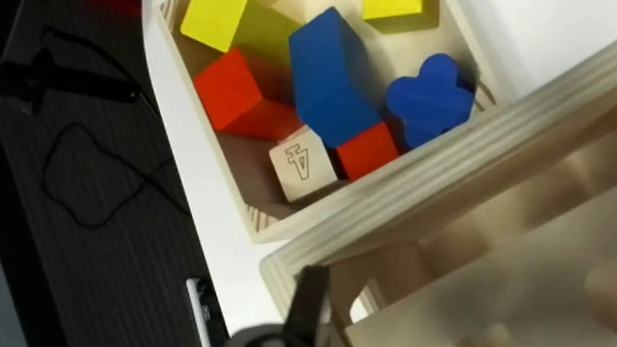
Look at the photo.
When the lid located at (540, 276) and pixel (542, 2) are compared by distance to the camera, the closer is the lid located at (540, 276).
Pixel (50, 186) appears at a camera distance of 148.3 cm.
Of the two, pixel (236, 55) and pixel (512, 323), the farther is pixel (236, 55).
The estimated depth of pixel (239, 205) from the camera is 28.6 cm.
Measured from the camera, pixel (265, 28) is 30.5 cm away.
From the viewpoint of this photo, pixel (11, 301) is 142.1 cm away.
